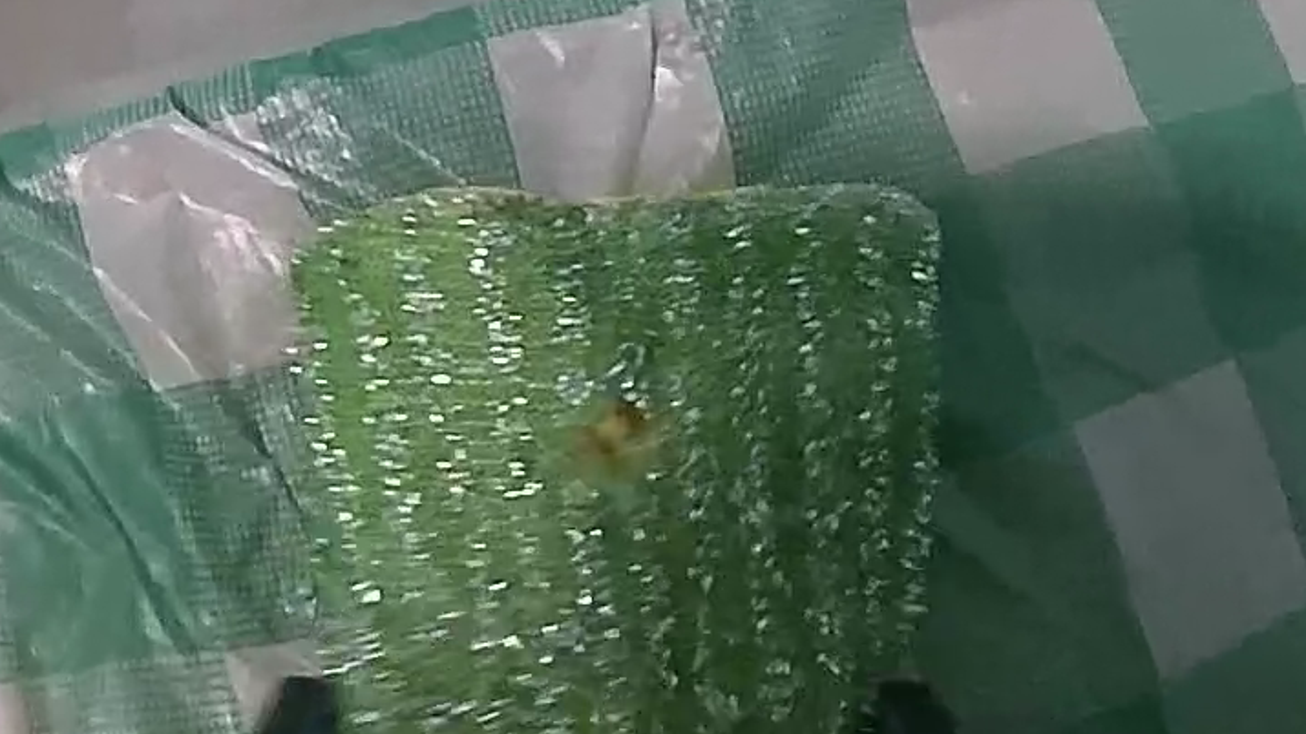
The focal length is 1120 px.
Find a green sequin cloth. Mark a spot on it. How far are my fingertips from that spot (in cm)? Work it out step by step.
Where the fingertips would meet: pixel (594, 703), depth ≈ 13.1 cm
Green sequin cloth: pixel (620, 453), depth ≈ 11.9 cm
Forward = object depth - fingertip depth = 11.9 - 13.1 = -1.2 cm
Right of the fingertips ≈ 0.3 cm
Down from the fingertips ≈ -3.0 cm
Total distance = √(forward² + right² + down²) = √((-1.2)² + 0.3² + (-3.0)²) = 3.2 cm
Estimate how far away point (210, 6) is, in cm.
62.6
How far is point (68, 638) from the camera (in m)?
0.122
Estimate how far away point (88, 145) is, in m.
0.132
